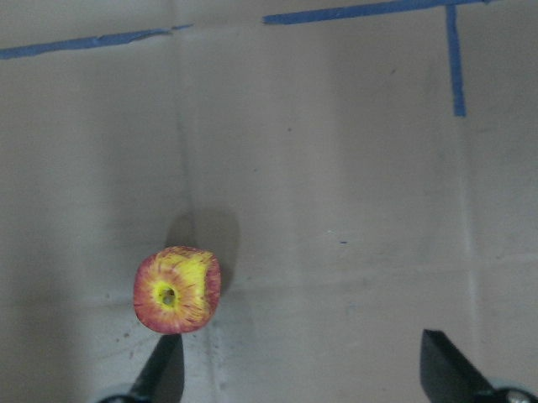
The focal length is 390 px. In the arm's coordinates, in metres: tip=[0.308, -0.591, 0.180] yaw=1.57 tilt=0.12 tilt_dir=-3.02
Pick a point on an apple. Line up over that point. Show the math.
Apple: pixel (178, 279)
Spot straight below the gripper: (289, 269)
Offset right in the picture ~ -0.084 m
Offset up in the picture ~ 0.005 m, ignoring height (the point only appears below the landing spot because of the viewpoint)
Picture right, in the arm's axes = (cos(yaw), sin(yaw)) = (cos(1.57), sin(1.57)) = (0.001, 1.000)
Picture up, in the arm's axes = (-sin(yaw), cos(yaw)) = (-1.000, 0.001)
Move = offset right * picture right + offset up * picture up = -0.084 * (0.001, 1.000) + 0.005 * (-1.000, 0.001) = (-0.005, -0.084) m
Target = tip + move = (0.308, -0.591) + (-0.005, -0.084) = (0.303, -0.675) m
Length of the move = sqrt((-0.005)**2 + (-0.084)**2) = 0.084 m
Lined up to begin with (within 0.02 m)? 0.084 >= 0.02, so no
